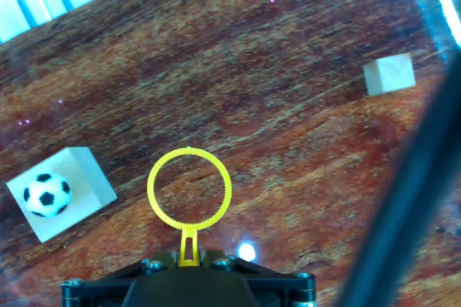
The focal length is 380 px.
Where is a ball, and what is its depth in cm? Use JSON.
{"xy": [48, 192], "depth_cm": 29.3}
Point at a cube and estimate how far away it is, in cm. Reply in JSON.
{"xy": [389, 76], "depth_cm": 34.8}
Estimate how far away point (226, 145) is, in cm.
38.3
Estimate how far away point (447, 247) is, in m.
0.384
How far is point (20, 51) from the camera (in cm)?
38.3
